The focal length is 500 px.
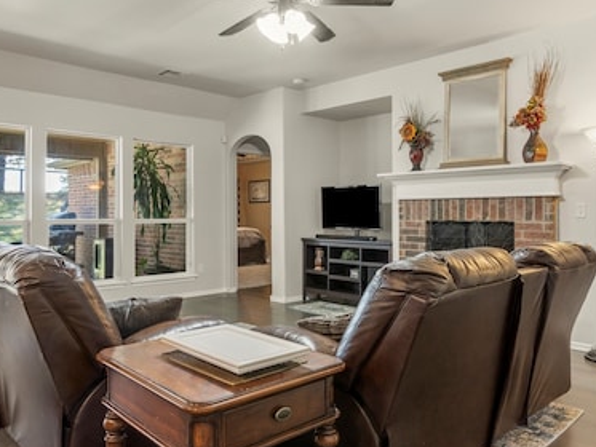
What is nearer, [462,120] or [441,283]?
[441,283]

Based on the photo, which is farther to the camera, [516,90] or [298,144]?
[298,144]

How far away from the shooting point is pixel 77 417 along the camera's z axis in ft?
6.17

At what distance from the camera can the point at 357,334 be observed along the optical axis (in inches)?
67.3

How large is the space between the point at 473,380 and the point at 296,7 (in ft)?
8.05

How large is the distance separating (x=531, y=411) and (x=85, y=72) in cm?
542

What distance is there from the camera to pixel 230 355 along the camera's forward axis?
1491 millimetres

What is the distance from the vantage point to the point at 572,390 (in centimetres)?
332

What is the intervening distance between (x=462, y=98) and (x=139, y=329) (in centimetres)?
397

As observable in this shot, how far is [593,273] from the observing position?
9.13 ft

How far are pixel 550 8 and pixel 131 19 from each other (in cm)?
343

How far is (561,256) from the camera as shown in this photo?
7.94 ft

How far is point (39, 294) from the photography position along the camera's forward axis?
5.69 feet

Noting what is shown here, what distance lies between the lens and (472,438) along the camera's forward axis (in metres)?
2.16

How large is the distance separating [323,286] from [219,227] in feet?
5.80

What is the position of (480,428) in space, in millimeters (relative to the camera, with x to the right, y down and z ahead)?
(783, 884, 2206)

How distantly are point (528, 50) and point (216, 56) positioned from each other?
3.00 m

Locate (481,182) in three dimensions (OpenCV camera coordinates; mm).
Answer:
(1733, -389, 4764)

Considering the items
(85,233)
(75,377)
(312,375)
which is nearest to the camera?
(312,375)

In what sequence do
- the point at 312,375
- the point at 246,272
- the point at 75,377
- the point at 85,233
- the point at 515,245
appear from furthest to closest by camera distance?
1. the point at 246,272
2. the point at 85,233
3. the point at 515,245
4. the point at 75,377
5. the point at 312,375

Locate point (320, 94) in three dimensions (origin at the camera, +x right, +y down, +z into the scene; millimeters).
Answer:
(283, -1661, 6396)

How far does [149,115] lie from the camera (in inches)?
251
